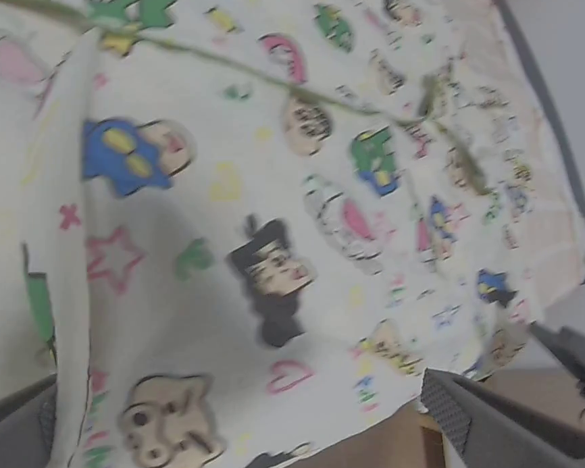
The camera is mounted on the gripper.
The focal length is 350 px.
Depth to point (215, 106), please. In inches, please. roughly 6.3 inches
Depth to point (90, 307), please. In inches, please. roughly 4.4 inches
Depth to point (361, 363), please. In inches, please. roughly 7.3 inches
Depth to point (6, 34), please. In inches, please. roughly 4.3 inches
Depth to point (245, 257), please. In inches, please. roughly 6.2 inches
Depth to point (411, 111), please. In inches, please. roughly 11.2 inches
What's the depth to point (414, 10), in inches? roughly 13.5 inches
how far is point (215, 106) from point (90, 307) in real life
In inches, please. roughly 4.2 inches
